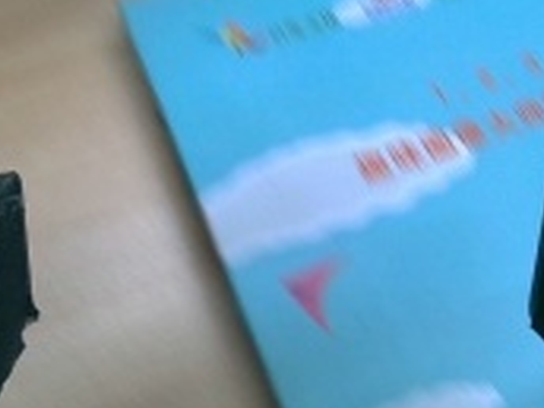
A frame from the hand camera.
* **the point at column 532, row 93 distance to camera:** 16.0 centimetres
* **range to the point at column 482, row 90:** 16.0 centimetres
* **straight-line distance the point at column 460, row 257 to the point at column 532, row 93:** 4.7 centimetres
* **the point at column 267, row 4 depth beyond the point at column 434, row 336:** 3.6 centimetres
